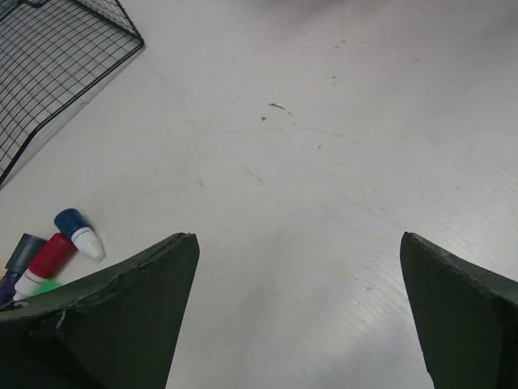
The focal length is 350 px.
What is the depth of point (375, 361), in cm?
21.5
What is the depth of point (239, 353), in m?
0.234
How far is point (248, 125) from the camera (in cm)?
30.9
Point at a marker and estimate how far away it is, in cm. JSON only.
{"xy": [72, 224], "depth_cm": 28.3}
